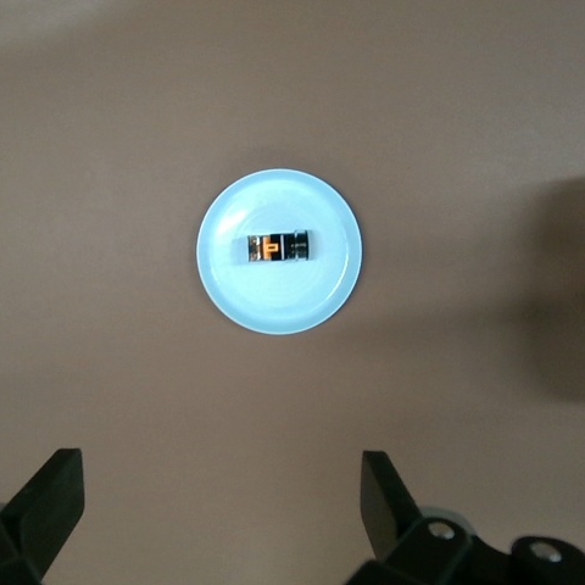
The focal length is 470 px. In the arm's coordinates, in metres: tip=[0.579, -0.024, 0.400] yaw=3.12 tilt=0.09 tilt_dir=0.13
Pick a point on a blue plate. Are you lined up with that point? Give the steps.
Blue plate: at (285, 297)
Spot straight below the gripper: (275, 316)
Error right in the picture: about 0.013 m
Error up in the picture: about 0.021 m
Picture right, in the arm's axes = (cos(yaw), sin(yaw)) = (cos(3.12), sin(3.12)) = (-1.000, 0.022)
Picture up, in the arm's axes = (-sin(yaw), cos(yaw)) = (-0.022, -1.000)
Move = error right * picture right + error up * picture up = 0.013 * (-1.000, 0.022) + 0.021 * (-0.022, -1.000) = (-0.013, -0.021) m
Target = tip + move = (0.579, -0.024) + (-0.013, -0.021) = (0.566, -0.045) m
Distance to move = sqrt((-0.013)^2 + (-0.021)^2) = 0.025 m
Lined up (within 0.02 m)? 0.025 >= 0.02, so no
